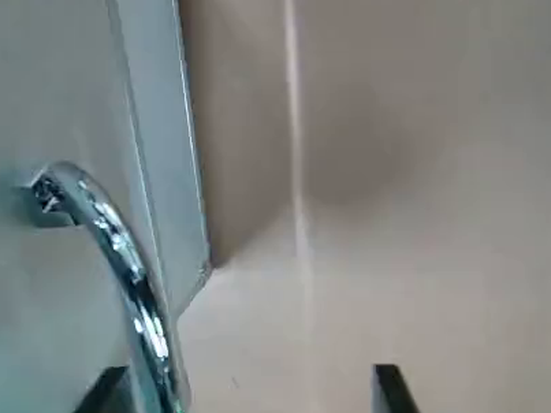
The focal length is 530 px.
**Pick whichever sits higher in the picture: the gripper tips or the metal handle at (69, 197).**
In the picture, the metal handle at (69, 197) appears higher than the gripper tips.

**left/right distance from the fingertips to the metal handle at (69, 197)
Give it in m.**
Estimate: 0.068 meters left.

